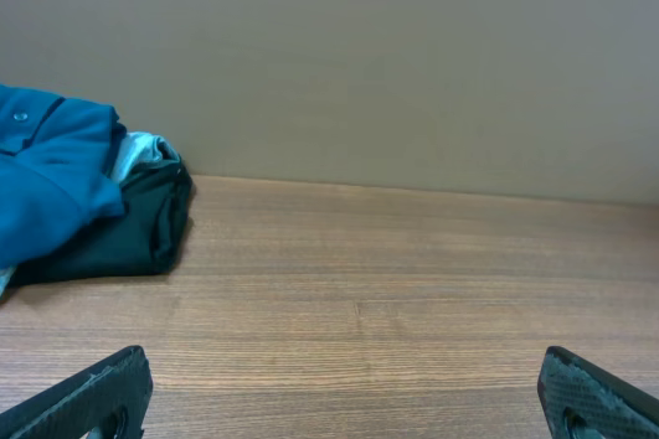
whats the distance to the blue shirt at (25, 163) from the gripper fingers
I need it in millimetres. Leave out the unit. 418
